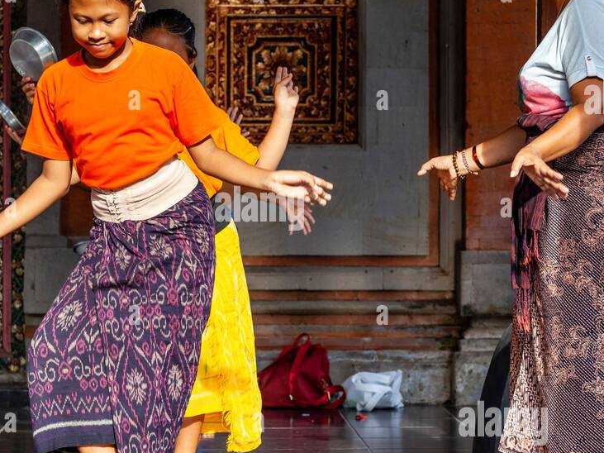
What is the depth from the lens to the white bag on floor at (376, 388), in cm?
740.2
